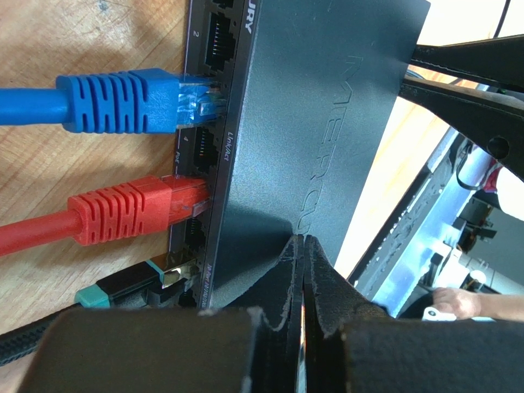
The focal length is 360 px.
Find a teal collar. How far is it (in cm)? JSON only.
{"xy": [94, 296], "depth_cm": 9.1}
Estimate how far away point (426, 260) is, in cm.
81.0
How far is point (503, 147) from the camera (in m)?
0.128
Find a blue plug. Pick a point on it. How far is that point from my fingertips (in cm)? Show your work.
Where the fingertips would meet: at (303, 245), depth ≈ 14.9 cm
Blue plug: at (127, 100), depth ≈ 7.4 cm
Ahead = object depth - fingertip depth = 7.4 - 14.9 = -7.5 cm
Right of the fingertips ≈ -3.6 cm
Down from the fingertips ≈ -4.0 cm
Straight-line distance = sqrt(ahead^2 + right^2 + down^2) = sqrt((-7.5)^2 + (-3.6)^2 + (-4.0)^2) = 9.2 cm
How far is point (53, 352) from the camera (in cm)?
3.0
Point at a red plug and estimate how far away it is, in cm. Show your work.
Location: (136, 211)
Edge pixels: (71, 197), (83, 245)
Span in pixels = sqrt((83 - 71)^2 + (245 - 197)^2) = 49 px
True span ≈ 1.2 cm
Distance = focal length * true span / span in pixels = 360 * 1.2 / 49 = 8.8 cm
